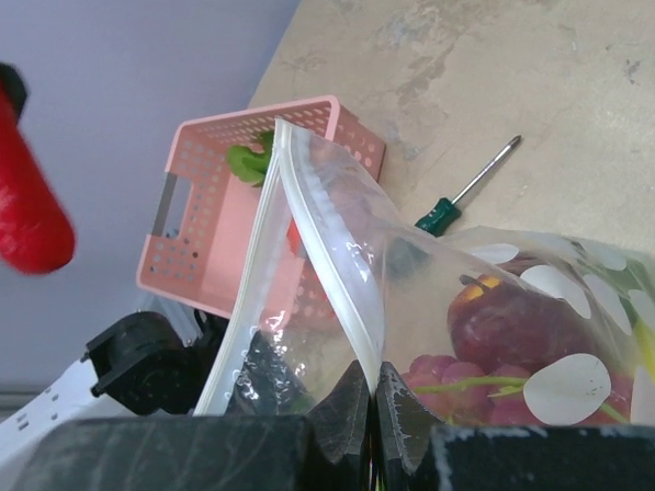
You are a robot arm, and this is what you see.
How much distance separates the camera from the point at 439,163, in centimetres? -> 41.9
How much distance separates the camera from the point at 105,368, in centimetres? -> 44.4
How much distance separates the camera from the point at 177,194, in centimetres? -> 64.7
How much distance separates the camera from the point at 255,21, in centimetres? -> 66.1
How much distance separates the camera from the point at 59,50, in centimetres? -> 56.9
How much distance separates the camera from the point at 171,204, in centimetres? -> 64.3
